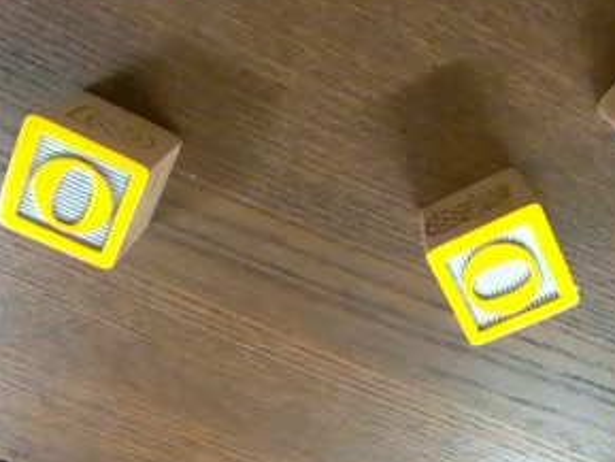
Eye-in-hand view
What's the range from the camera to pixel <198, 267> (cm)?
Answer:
Relative to the camera, pixel <198, 267> sits at a depth of 20.8 centimetres.
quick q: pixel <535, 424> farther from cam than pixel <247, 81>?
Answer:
yes
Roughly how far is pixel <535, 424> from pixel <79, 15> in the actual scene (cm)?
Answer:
distance from pixel <535, 424> to pixel <79, 15> is roughly 18.0 centimetres
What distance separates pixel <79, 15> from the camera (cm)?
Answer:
Looking through the camera, pixel <79, 15> is about 18.6 centimetres away.
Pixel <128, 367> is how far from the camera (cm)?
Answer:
Along the camera's viewing axis, pixel <128, 367> is 22.4 centimetres out.
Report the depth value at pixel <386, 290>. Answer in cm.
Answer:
Pixel <386, 290> sits 20.5 centimetres from the camera.
